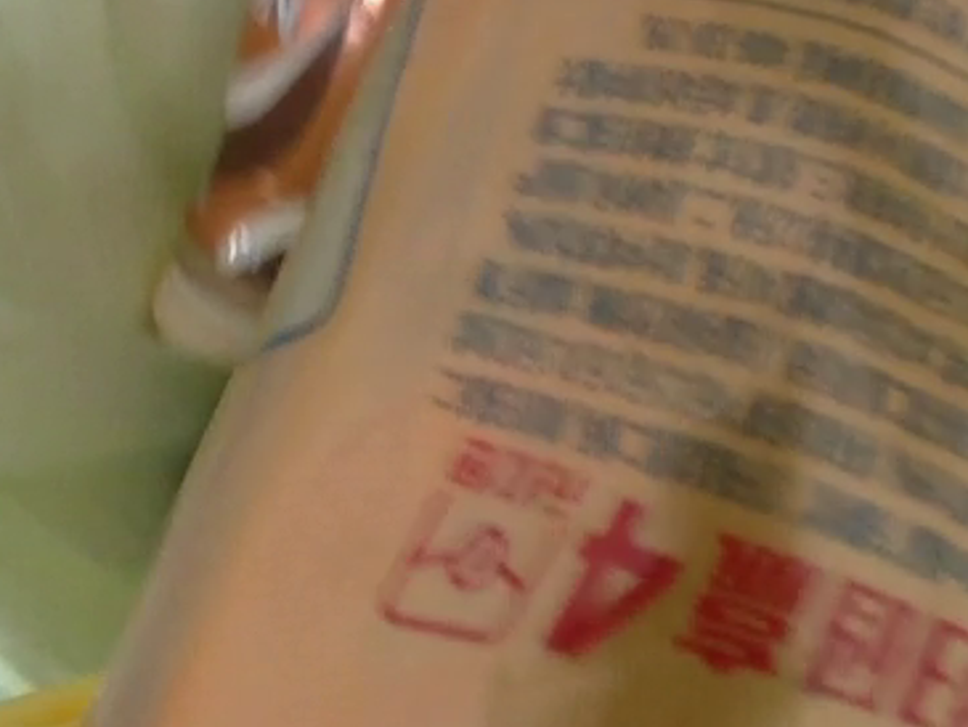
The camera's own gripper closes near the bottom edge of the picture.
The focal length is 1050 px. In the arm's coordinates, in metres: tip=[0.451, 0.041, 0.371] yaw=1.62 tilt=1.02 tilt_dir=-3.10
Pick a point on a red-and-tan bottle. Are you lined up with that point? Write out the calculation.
Red-and-tan bottle: pixel (746, 354)
Spot straight below the gripper: (526, 721)
Offset right in the image ≈ 0.011 m
Offset up in the image ≈ 0.007 m
Image right, in the arm's axes = (cos(yaw), sin(yaw)) = (cos(1.62), sin(1.62)) = (-0.049, 0.999)
Image up, in the arm's axes = (-sin(yaw), cos(yaw)) = (-0.999, -0.049)
Move = offset right × image right + offset up × image up = 0.011 × (-0.049, 0.999) + 0.007 × (-0.999, -0.049) = (-0.008, 0.011) m
New position = tip + move = (0.451, 0.041) + (-0.008, 0.011) = (0.443, 0.052) m
Distance to move = √((-0.008)² + 0.011²) = 0.014 m
Lined up (within 0.02 m)? 0.014 < 0.02, so yes
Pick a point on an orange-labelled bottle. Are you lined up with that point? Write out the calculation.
Orange-labelled bottle: pixel (324, 35)
Spot straight below the gripper: (526, 721)
Offset right in the image ≈ -0.041 m
Offset up in the image ≈ 0.155 m
Image right, in the arm's axes = (cos(yaw), sin(yaw)) = (cos(1.62), sin(1.62)) = (-0.049, 0.999)
Image up, in the arm's axes = (-sin(yaw), cos(yaw)) = (-0.999, -0.049)
Move = offset right × image right + offset up × image up = -0.041 × (-0.049, 0.999) + 0.155 × (-0.999, -0.049) = (-0.153, -0.049) m
New position = tip + move = (0.451, 0.041) + (-0.153, -0.049) = (0.298, -0.008) m
Distance to move = √((-0.153)² + (-0.049)²) = 0.161 m
Lined up (within 0.02 m)? 0.161 ≥ 0.02, so no
